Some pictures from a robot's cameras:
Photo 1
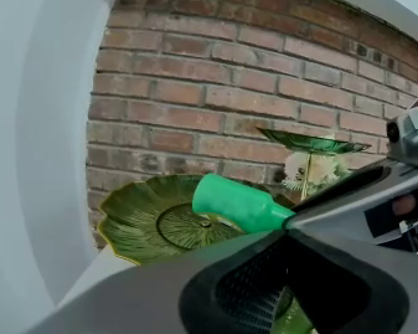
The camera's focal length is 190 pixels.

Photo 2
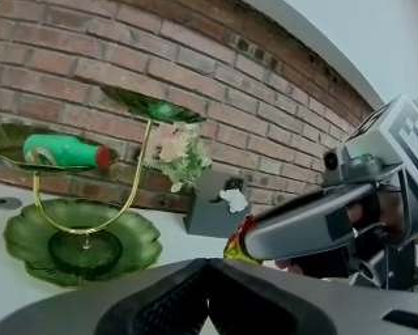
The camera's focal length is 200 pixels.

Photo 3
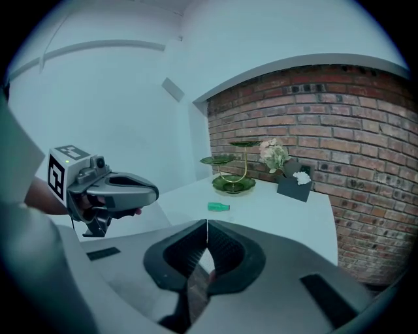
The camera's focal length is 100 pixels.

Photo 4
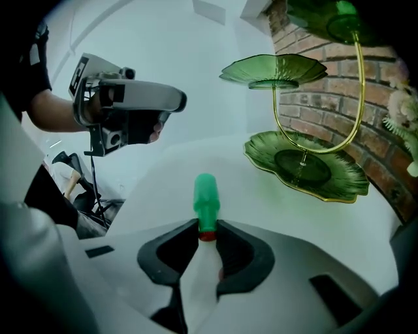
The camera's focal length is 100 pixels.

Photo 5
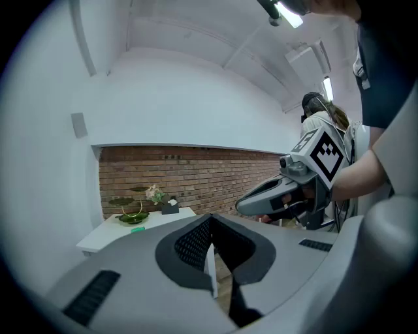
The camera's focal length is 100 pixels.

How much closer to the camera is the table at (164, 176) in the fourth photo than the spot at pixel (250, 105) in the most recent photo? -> 1340 mm
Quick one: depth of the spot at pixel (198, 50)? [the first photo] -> 421 mm
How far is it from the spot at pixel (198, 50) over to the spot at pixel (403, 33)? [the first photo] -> 726 mm
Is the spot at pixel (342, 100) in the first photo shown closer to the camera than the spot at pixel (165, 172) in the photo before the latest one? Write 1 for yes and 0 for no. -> 0
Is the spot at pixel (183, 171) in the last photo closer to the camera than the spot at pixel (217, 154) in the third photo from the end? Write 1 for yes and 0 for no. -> 0
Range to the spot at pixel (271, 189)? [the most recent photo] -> 138 mm
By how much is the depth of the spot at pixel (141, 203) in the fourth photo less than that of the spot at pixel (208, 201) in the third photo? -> 302 mm
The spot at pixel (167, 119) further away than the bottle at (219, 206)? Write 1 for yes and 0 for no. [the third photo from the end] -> 1
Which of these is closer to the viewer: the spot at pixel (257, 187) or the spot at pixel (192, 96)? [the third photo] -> the spot at pixel (257, 187)
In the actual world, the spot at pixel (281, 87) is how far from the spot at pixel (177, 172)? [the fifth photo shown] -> 3393 mm
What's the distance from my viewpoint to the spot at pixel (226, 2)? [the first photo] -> 386 mm
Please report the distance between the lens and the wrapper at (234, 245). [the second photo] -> 144 mm
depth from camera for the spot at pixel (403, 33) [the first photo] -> 309 mm
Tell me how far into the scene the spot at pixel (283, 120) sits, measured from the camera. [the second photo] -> 690 mm
